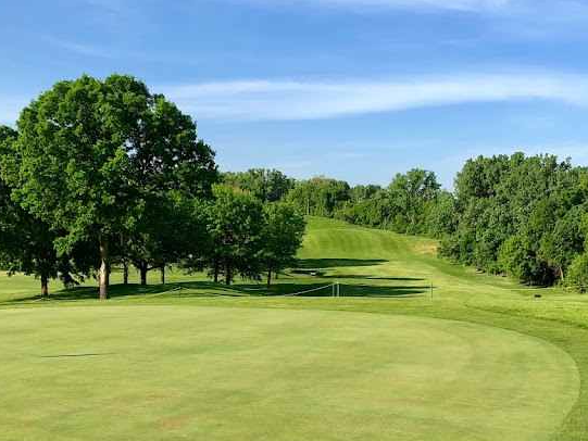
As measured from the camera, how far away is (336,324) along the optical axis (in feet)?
62.6

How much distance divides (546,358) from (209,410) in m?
7.65

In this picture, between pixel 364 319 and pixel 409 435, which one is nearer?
pixel 409 435

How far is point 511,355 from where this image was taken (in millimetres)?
13656

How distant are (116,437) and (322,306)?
686 inches

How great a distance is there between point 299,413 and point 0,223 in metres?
39.8

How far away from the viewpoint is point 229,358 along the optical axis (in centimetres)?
1314

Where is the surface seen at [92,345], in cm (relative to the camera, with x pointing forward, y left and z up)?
(1514, 468, -293)

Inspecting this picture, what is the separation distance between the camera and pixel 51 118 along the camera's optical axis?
39.1 meters

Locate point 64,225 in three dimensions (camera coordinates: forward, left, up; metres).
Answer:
(38.55, 13.33, -0.34)

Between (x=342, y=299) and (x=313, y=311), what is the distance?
185 inches

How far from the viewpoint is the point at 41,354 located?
13841mm

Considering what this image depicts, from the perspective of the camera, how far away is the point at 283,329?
17823mm

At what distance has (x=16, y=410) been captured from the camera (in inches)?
358

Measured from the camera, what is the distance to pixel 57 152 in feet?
125

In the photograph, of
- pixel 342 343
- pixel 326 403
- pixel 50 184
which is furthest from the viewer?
pixel 50 184

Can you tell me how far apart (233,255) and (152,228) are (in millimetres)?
31717

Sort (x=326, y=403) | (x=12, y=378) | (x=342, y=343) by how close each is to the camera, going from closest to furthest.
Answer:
(x=326, y=403), (x=12, y=378), (x=342, y=343)

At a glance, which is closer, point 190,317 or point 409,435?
point 409,435

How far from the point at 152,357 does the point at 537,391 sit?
737cm

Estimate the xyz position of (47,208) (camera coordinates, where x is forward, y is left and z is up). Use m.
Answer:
(39.30, 14.59, 0.67)

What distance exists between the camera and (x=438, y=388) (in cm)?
1046
